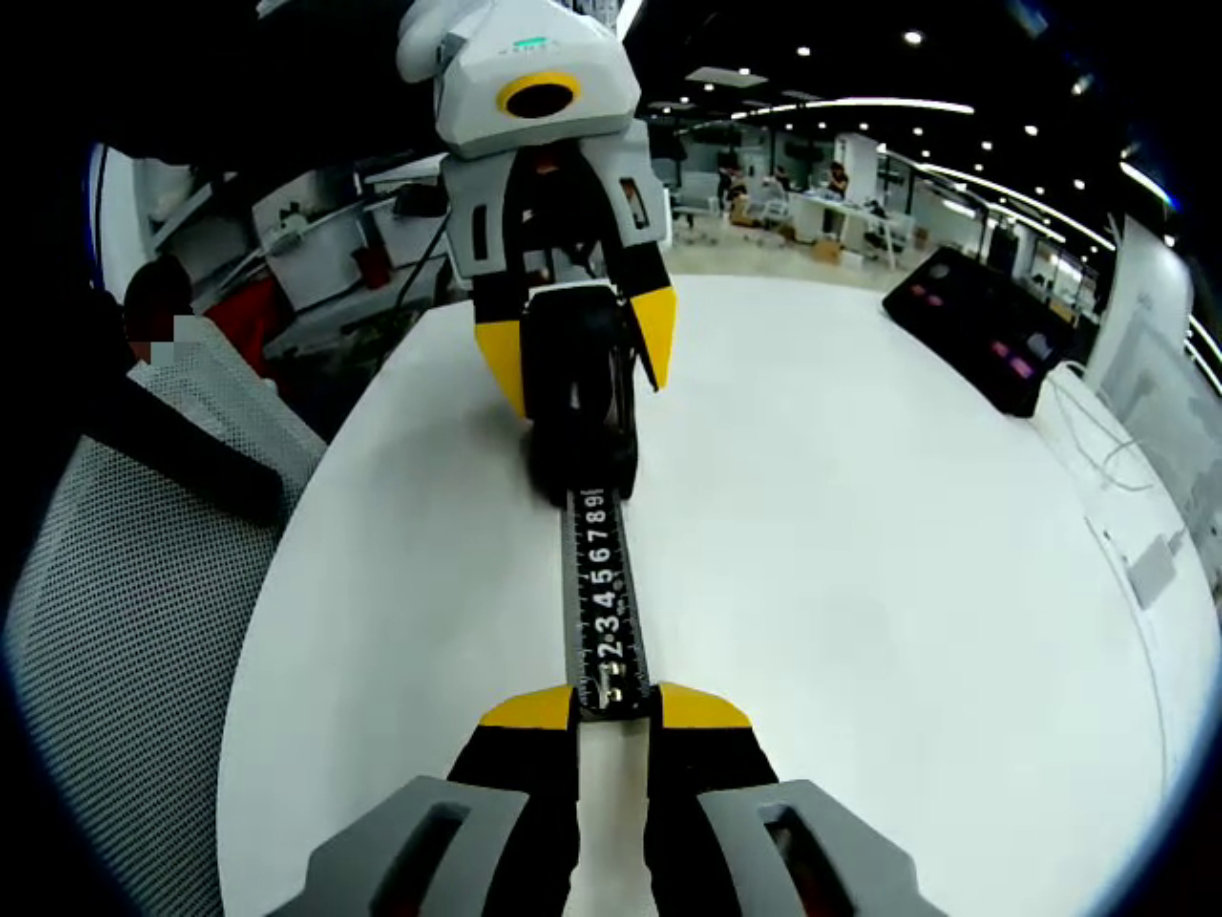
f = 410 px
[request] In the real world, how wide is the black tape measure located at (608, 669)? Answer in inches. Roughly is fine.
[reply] 1in
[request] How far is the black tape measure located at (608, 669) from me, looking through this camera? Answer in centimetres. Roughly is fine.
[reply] 12cm
